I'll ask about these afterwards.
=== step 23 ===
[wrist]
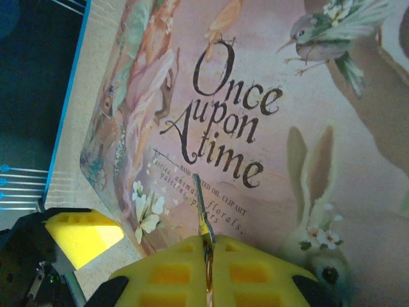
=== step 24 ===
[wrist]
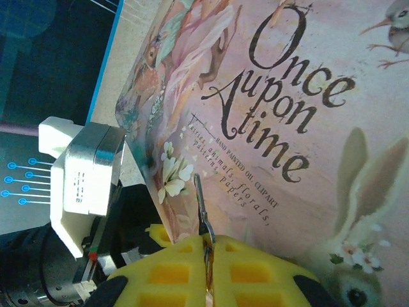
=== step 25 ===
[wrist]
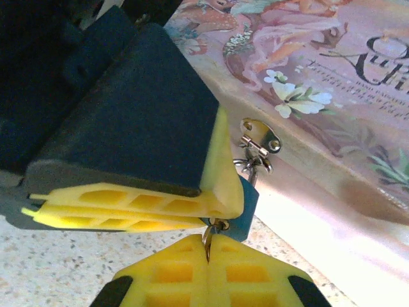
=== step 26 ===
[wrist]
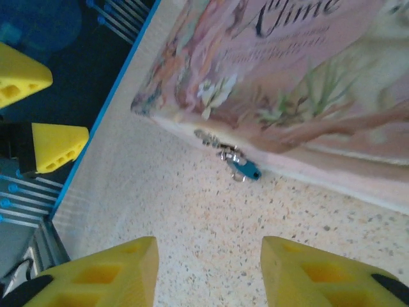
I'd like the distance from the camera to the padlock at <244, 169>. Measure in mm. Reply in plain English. The distance between the lens and the padlock at <244, 169> is 194 mm.
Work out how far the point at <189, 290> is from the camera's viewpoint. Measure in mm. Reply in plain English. The point at <189, 290> is at a depth of 217 mm.
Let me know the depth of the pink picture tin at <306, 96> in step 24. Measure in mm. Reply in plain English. The pink picture tin at <306, 96> in step 24 lies at roughly 87 mm from the camera.
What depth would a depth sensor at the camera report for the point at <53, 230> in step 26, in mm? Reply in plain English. The estimated depth of the point at <53, 230> in step 26 from the camera is 527 mm.
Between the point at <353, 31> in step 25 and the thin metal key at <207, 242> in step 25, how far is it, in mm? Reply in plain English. The Euclidean distance from the thin metal key at <207, 242> in step 25 to the point at <353, 31> in step 25 measures 161 mm.
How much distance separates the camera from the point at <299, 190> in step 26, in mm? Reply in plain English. The estimated depth of the point at <299, 190> in step 26 from the camera is 184 mm.
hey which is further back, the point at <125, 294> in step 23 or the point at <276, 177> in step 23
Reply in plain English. In terms of distance to the camera, between the point at <125, 294> in step 23 and the point at <276, 177> in step 23 the larger belongs to the point at <276, 177> in step 23.
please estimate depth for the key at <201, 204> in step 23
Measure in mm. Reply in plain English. The key at <201, 204> in step 23 lies at roughly 102 mm from the camera.
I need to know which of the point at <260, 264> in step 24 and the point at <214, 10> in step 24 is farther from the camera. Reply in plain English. Out of the point at <260, 264> in step 24 and the point at <214, 10> in step 24, the one further from the camera is the point at <214, 10> in step 24.
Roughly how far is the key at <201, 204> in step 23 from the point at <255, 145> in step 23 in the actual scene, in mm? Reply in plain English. As the crow flies, the key at <201, 204> in step 23 to the point at <255, 145> in step 23 is 32 mm.
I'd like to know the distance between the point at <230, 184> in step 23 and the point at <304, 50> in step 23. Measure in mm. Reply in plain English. The actual distance between the point at <230, 184> in step 23 and the point at <304, 50> in step 23 is close to 55 mm.
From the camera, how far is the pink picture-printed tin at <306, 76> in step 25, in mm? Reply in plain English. The camera sees the pink picture-printed tin at <306, 76> in step 25 at a depth of 128 mm.
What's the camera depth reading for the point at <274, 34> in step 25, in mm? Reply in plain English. Along the camera's viewing axis, the point at <274, 34> in step 25 is 151 mm out.
